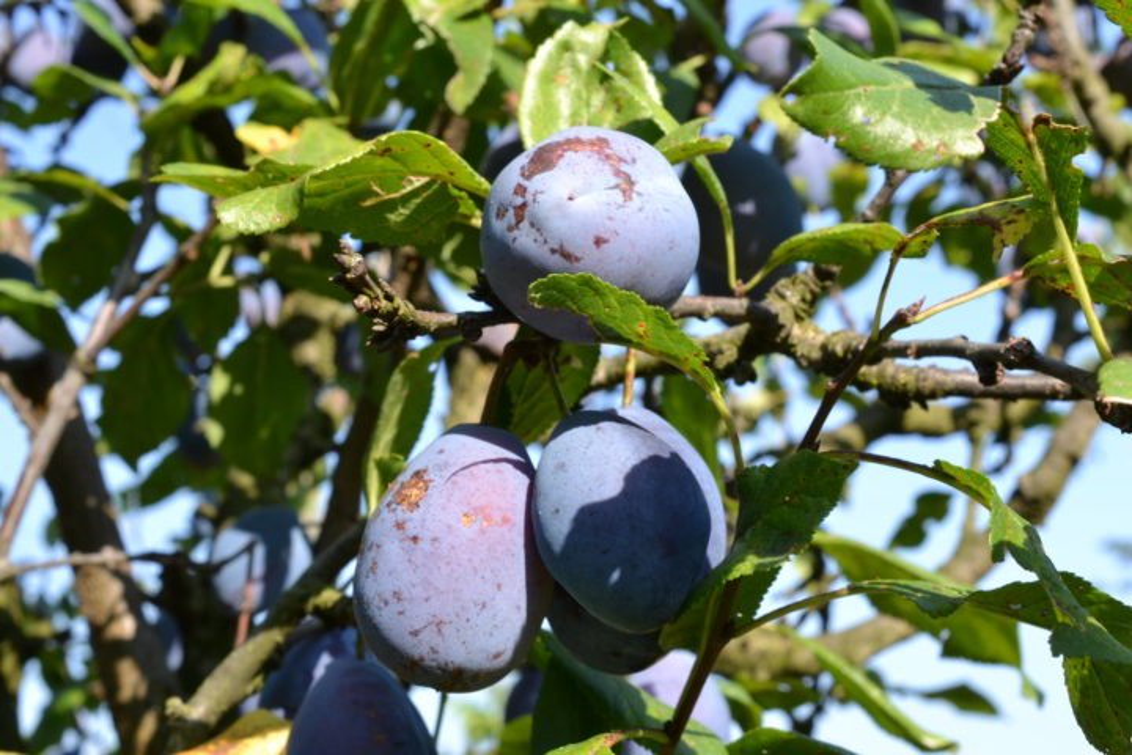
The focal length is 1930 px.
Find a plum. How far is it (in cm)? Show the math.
Position in the image: (455, 563)
Opposite edges: (436, 686), (477, 425)
Apparent size = sqrt((477 - 436)^2 + (686 - 425)^2) = 264 px
Real size: about 5.0 cm
Depth = focal length * real size / apparent size = 1930 * 5.0 / 264 = 36.6 cm
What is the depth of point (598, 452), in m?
0.361
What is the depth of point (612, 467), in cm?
35.9
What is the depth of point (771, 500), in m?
0.356
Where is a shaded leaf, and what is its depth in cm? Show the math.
Position in the image: (889, 109)
Opposite edges: (786, 85), (980, 129)
Apparent size = sqrt((980 - 786)^2 + (129 - 85)^2) = 199 px
Real size: about 3.9 cm
Depth = focal length * real size / apparent size = 1930 * 3.9 / 199 = 37.8 cm
